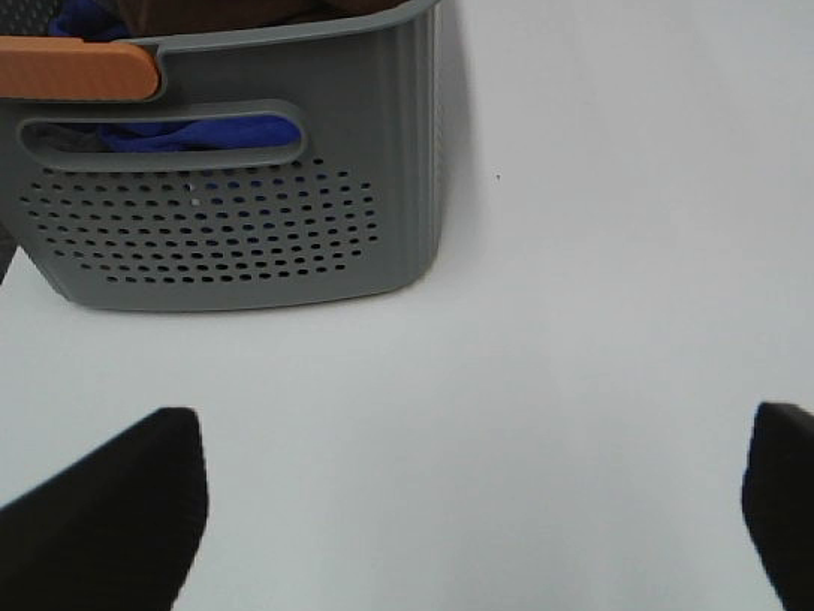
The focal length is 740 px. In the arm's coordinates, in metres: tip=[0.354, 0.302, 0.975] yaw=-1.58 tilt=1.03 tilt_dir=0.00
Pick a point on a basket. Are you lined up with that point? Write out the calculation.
Basket: pixel (376, 162)
Spot straight below the gripper: below the image
Offset right in the image ~ -0.047 m
Offset up in the image ~ 0.217 m
Image right, in the arm's axes = (cos(yaw), sin(yaw)) = (cos(-1.58), sin(-1.58)) = (-0.009, -1.000)
Image up, in the arm's axes = (-sin(yaw), cos(yaw)) = (1.000, -0.009)
Move = offset right * image right + offset up * image up = -0.047 * (-0.009, -1.000) + 0.217 * (1.000, -0.009) = (0.217, 0.045) m
New position = tip + move = (0.354, 0.302) + (0.217, 0.045) = (0.571, 0.347) m
Length of the move = sqrt(0.217**2 + 0.045**2) = 0.222 m
Lined up (within 0.02 m)? 0.222 >= 0.02, so no
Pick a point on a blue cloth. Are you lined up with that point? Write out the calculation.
Blue cloth: pixel (226, 134)
Spot straight below the gripper: below the image
Offset right in the image ~ -0.114 m
Offset up in the image ~ 0.211 m
Image right, in the arm's axes = (cos(yaw), sin(yaw)) = (cos(-1.58), sin(-1.58)) = (-0.009, -1.000)
Image up, in the arm's axes = (-sin(yaw), cos(yaw)) = (1.000, -0.009)
Move = offset right * image right + offset up * image up = -0.114 * (-0.009, -1.000) + 0.211 * (1.000, -0.009) = (0.212, 0.112) m
New position = tip + move = (0.354, 0.302) + (0.212, 0.112) = (0.566, 0.414) m
Length of the move = sqrt(0.212**2 + 0.112**2) = 0.240 m
Lined up (within 0.02 m)? 0.240 >= 0.02, so no
